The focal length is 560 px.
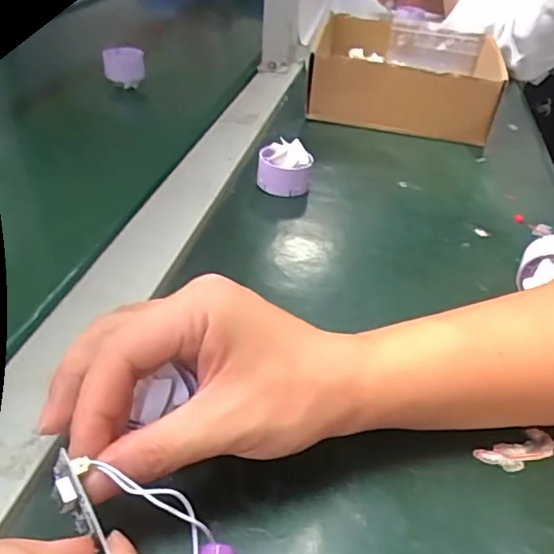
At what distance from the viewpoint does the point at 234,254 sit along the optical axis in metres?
0.404

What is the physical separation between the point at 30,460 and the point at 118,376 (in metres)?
0.074

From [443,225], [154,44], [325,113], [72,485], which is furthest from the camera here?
[154,44]

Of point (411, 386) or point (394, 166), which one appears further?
point (394, 166)

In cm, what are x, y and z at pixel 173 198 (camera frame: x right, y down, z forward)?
(-8.0, -6.0, 43.5)

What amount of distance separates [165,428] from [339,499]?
0.091 meters

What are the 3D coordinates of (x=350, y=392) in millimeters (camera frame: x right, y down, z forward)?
(32, 49, 242)

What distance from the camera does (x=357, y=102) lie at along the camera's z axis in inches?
23.04

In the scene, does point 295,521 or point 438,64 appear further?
point 438,64

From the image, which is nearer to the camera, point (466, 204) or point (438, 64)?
point (466, 204)

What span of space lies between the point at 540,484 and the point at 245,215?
274 millimetres

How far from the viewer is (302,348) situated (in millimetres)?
242

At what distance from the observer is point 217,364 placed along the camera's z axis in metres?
0.227

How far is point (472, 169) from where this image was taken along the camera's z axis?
55.1cm

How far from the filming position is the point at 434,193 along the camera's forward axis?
19.70 inches

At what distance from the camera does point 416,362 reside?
25.7 centimetres

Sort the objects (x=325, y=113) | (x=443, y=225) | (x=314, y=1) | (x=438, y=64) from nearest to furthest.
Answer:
(x=443, y=225)
(x=325, y=113)
(x=438, y=64)
(x=314, y=1)

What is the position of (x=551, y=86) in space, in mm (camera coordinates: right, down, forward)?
(486, -338, 1000)

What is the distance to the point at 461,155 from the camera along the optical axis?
1.913 feet

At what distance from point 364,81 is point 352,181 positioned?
0.135 metres

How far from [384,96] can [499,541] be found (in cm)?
44.8

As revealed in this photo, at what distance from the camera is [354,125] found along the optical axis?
60.6 centimetres

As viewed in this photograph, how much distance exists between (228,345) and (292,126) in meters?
0.425
